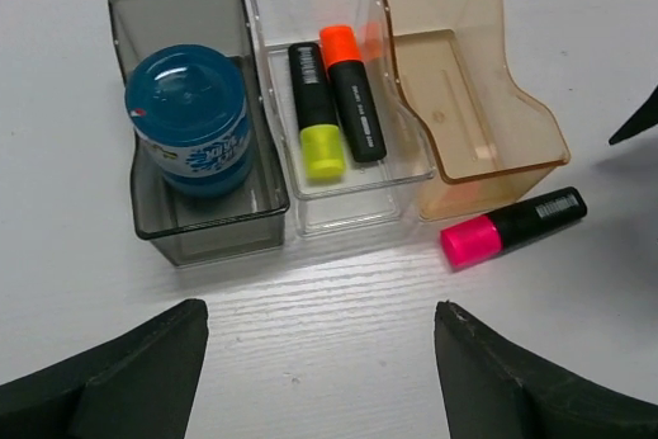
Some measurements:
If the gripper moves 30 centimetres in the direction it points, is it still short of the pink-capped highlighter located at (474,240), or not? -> no
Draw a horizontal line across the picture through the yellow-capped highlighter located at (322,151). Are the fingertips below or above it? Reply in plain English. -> In the picture, the fingertips are below the yellow-capped highlighter located at (322,151).
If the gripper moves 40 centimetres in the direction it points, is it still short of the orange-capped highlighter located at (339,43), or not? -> no
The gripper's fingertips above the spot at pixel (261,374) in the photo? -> Yes.
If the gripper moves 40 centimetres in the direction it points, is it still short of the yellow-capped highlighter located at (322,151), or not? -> no
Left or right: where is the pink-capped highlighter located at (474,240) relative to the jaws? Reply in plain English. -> The pink-capped highlighter located at (474,240) lies to the gripper's right.
